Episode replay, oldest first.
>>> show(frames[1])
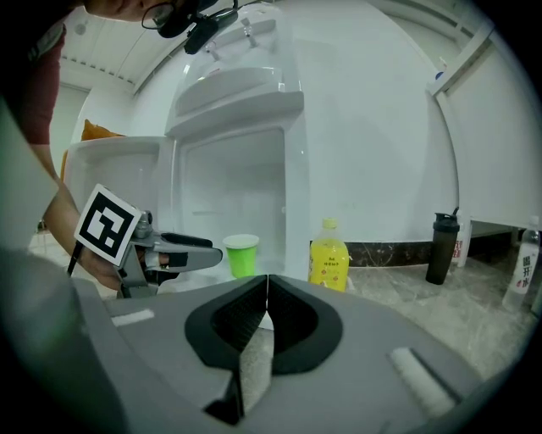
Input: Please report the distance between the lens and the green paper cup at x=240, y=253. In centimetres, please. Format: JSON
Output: {"value_cm": 23.2}
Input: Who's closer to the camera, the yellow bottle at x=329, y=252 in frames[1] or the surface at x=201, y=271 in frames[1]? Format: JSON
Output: {"value": "yellow bottle at x=329, y=252 in frames[1]"}
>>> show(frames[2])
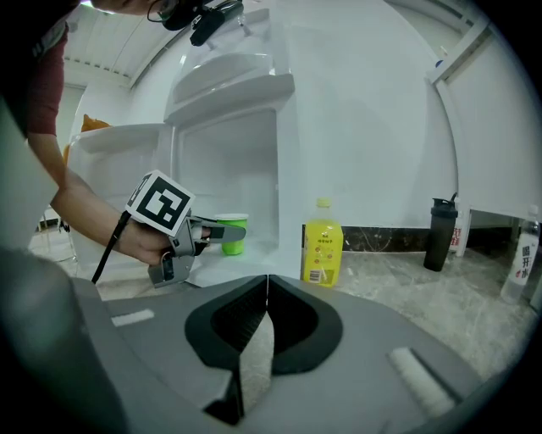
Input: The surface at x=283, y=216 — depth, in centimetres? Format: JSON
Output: {"value_cm": 21.3}
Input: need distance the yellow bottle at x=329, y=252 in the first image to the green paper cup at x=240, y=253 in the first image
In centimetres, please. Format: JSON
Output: {"value_cm": 17.0}
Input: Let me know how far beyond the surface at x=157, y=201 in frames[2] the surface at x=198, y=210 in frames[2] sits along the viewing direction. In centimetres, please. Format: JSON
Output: {"value_cm": 19.6}
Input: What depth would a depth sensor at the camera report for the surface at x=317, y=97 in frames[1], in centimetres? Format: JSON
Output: {"value_cm": 41.8}
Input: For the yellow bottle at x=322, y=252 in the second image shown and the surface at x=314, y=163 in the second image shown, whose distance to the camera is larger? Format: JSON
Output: {"value": "surface at x=314, y=163 in the second image shown"}
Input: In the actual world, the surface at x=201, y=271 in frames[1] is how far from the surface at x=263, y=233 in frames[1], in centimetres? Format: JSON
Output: {"value_cm": 20.0}
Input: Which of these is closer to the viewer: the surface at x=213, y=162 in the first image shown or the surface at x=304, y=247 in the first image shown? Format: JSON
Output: {"value": "surface at x=304, y=247 in the first image shown"}
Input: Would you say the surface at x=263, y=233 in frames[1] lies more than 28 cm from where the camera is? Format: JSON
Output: {"value": true}
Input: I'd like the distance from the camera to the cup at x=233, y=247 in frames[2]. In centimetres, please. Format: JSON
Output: {"value_cm": 26.1}
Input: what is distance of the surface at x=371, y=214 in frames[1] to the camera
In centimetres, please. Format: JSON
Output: {"value_cm": 39.3}
